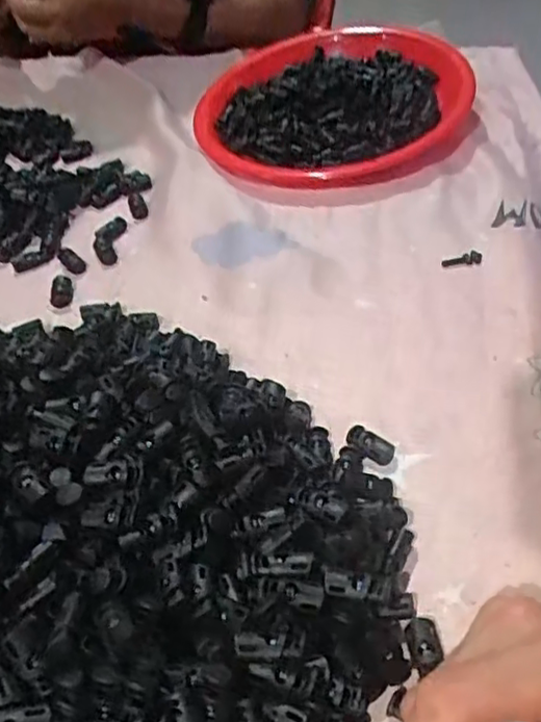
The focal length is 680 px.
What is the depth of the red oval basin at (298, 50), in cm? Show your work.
Opposite edges: (193, 126), (475, 90)
Physical span ≈ 29.3 cm
Apparent span = sqrt((475 - 193)^2 + (126 - 90)^2) = 284 px
Distance from the camera = focal length * physical span / apparent span = 680 * 29.3 / 284 = 70.2 cm
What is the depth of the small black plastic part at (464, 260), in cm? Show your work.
Opposite edges: (441, 261), (482, 257)
Physical span ≈ 3.1 cm
Apparent span = sqrt((482 - 441)^2 + (261 - 257)^2) = 41 px
Distance from the camera = focal length * physical span / apparent span = 680 * 3.1 / 41 = 51.4 cm
